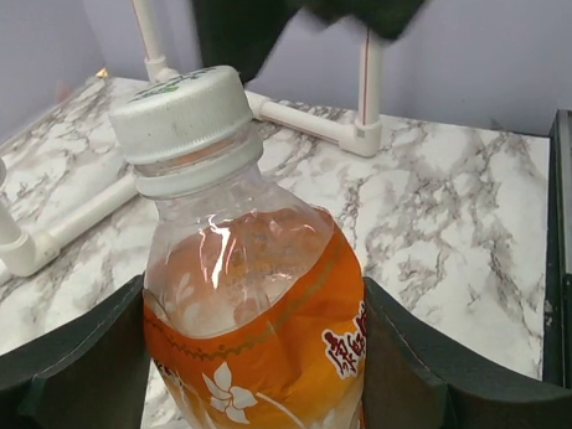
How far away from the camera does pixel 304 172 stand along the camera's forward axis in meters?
0.606

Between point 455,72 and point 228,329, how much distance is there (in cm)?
66.1

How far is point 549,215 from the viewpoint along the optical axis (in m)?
0.525

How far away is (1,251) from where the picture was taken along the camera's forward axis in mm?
466

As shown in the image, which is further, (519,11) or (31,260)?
(519,11)

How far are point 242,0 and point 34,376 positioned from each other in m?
0.093

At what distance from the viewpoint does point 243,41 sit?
12.0cm

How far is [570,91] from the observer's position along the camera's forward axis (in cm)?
64.1

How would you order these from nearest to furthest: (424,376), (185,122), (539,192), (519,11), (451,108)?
(424,376) → (185,122) → (539,192) → (519,11) → (451,108)

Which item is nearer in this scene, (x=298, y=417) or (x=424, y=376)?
(x=424, y=376)

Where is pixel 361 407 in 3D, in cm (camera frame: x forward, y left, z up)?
(12.3, -1.9, -4.9)

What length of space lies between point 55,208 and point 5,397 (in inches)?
22.64

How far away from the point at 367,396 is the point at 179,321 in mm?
51

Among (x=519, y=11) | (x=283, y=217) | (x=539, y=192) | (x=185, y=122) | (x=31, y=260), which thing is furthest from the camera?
(x=519, y=11)

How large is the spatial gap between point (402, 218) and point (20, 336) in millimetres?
402

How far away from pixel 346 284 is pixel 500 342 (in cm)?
35.1

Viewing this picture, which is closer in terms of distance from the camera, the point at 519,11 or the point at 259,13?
the point at 259,13

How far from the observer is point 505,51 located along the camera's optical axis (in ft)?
2.088

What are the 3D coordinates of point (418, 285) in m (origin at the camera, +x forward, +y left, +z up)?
(0.465, -0.127, -0.068)

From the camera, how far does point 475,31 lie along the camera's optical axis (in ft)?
2.075

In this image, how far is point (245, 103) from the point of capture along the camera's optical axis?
10.7 cm

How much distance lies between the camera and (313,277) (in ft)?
0.377

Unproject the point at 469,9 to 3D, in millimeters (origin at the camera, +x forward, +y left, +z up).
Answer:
(617, -230, 257)
